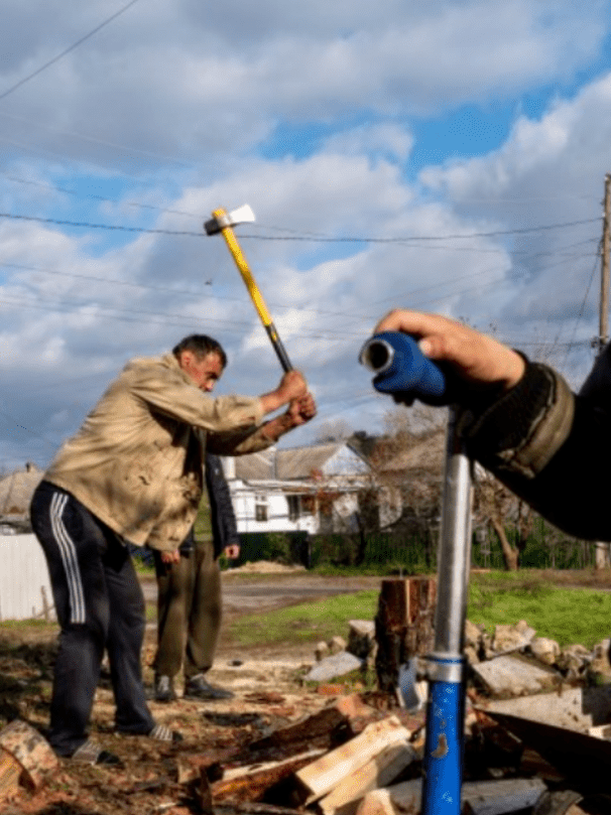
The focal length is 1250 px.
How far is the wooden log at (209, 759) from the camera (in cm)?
593.6
